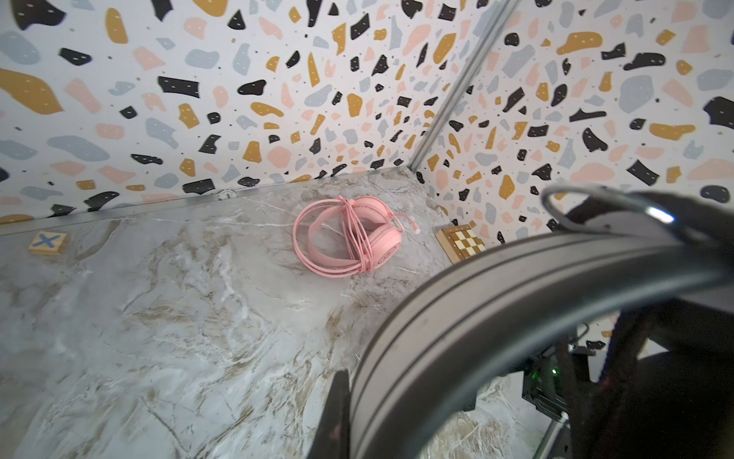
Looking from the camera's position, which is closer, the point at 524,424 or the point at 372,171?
the point at 524,424

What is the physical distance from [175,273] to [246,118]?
0.943 feet

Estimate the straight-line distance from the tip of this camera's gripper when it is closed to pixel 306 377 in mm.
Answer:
368

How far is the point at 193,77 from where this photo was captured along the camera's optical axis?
15.48 inches

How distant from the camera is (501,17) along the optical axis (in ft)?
2.05

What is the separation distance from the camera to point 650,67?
19.50 inches

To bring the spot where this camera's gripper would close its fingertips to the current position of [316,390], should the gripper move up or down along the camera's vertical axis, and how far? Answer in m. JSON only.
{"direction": "down", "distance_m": 0.172}

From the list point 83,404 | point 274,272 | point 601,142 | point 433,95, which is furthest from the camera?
point 433,95

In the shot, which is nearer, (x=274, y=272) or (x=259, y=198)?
(x=274, y=272)

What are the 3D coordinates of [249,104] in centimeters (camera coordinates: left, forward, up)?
(20.6, 46.8, 23.3)

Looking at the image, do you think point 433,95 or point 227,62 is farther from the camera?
point 433,95

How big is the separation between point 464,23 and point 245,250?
2.233ft

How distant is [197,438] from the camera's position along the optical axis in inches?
13.08

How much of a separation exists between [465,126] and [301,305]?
671 mm

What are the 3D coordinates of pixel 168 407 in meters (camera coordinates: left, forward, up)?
(0.254, 0.338, -0.203)

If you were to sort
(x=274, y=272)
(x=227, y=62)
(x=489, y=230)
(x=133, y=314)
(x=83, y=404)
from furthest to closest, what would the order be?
(x=489, y=230)
(x=274, y=272)
(x=227, y=62)
(x=133, y=314)
(x=83, y=404)

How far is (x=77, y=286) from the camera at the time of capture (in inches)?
14.67

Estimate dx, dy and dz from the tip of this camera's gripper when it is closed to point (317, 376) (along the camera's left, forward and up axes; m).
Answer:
(0.072, 0.330, -0.156)

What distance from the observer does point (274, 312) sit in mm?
454

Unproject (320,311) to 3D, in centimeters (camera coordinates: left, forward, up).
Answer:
(7.9, 48.6, -12.4)

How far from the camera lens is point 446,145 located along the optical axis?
32.74 inches

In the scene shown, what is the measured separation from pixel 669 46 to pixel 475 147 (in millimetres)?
374

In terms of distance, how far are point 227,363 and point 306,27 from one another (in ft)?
1.69

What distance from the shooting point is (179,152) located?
18.31 inches

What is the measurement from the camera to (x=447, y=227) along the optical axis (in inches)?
28.61

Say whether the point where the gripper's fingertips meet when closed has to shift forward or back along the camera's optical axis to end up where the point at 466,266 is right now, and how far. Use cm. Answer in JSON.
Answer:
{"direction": "back", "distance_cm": 2.8}

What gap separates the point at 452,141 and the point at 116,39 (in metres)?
0.77
